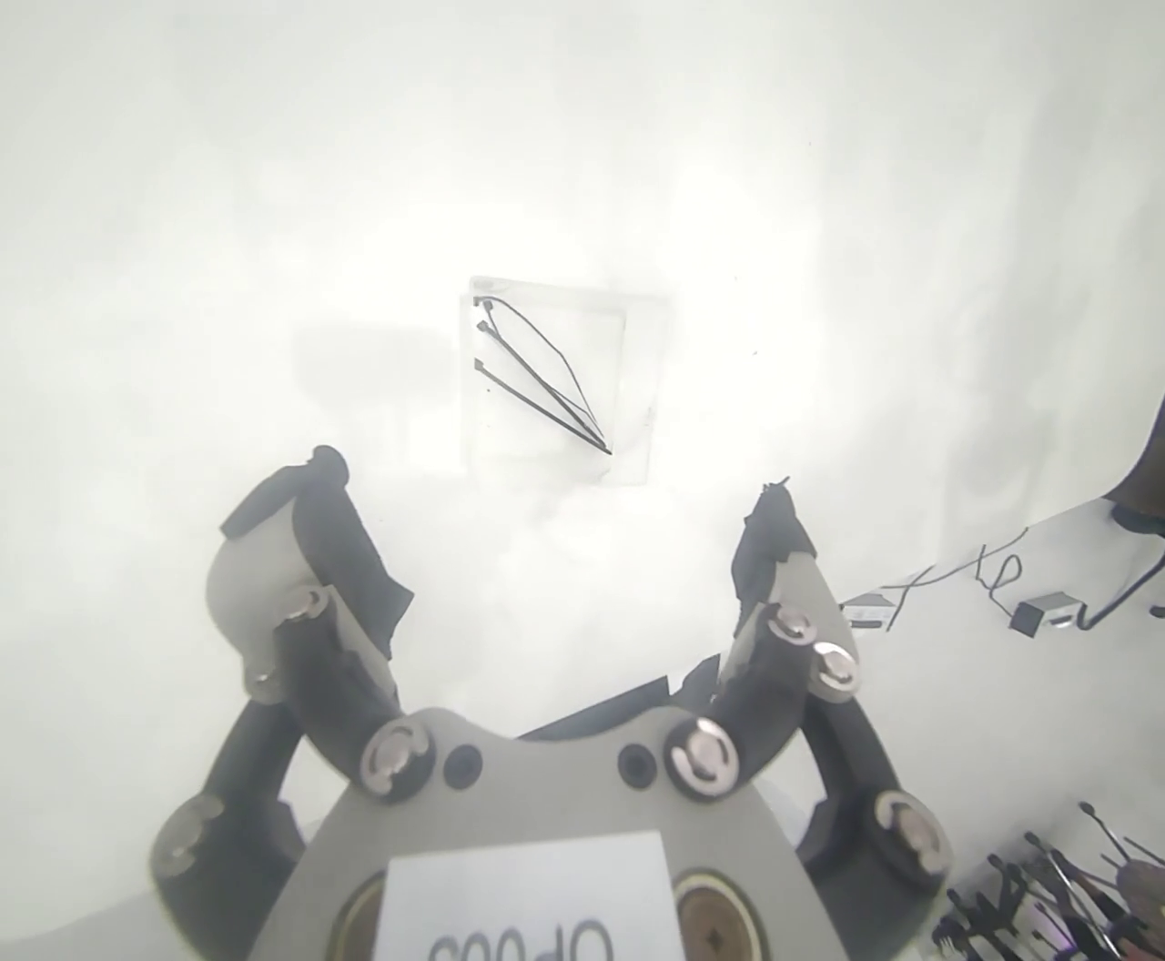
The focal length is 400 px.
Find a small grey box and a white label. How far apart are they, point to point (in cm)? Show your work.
Small grey box: pixel (1042, 614), depth ≈ 156.0 cm
White label: pixel (528, 895), depth ≈ 4.7 cm
Offset across the image ≈ 192.1 cm
Depth offset = 156.0 - 4.7 = 151.3 cm
Straight-line distance = √(offset across the image² + depth offset²) = √(192.1² + 151.3²) = 244.5 cm
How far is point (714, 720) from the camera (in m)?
0.068
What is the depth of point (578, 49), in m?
0.188
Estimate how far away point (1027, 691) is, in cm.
177.4
